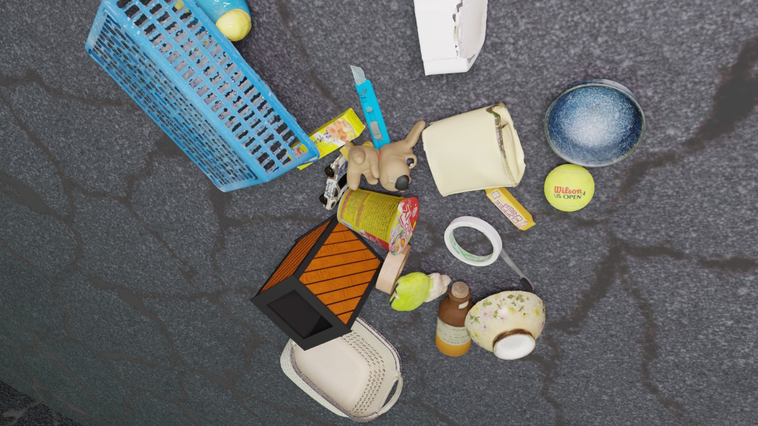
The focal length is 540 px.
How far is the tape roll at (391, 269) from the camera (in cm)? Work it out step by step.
Edges: (408, 244), (386, 293)
True size ≈ 9.5 cm
Size in pixels = sqrt((408 - 386)^2 + (293 - 244)^2) = 54 px
Distance = focal length * true size / size in pixels = 540 * 9.5 / 54 = 95.0 cm
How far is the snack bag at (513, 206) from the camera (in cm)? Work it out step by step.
Edges: (492, 188), (530, 227)
True size ≈ 8.4 cm
Size in pixels = sqrt((530 - 492)^2 + (227 - 188)^2) = 54 px
Distance = focal length * true size / size in pixels = 540 * 8.4 / 54 = 84.0 cm
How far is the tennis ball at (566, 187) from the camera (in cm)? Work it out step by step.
Edges: (543, 187), (594, 187)
True size ≈ 7.0 cm
Size in pixels = 594 - 543 = 51 px
Distance = focal length * true size / size in pixels = 540 * 7.0 / 51 = 74.1 cm
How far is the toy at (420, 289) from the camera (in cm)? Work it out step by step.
Edges: (389, 304), (448, 275)
True size ≈ 11.6 cm
Size in pixels = sqrt((448 - 389)^2 + (304 - 275)^2) = 66 px
Distance = focal length * true size / size in pixels = 540 * 11.6 / 66 = 94.9 cm
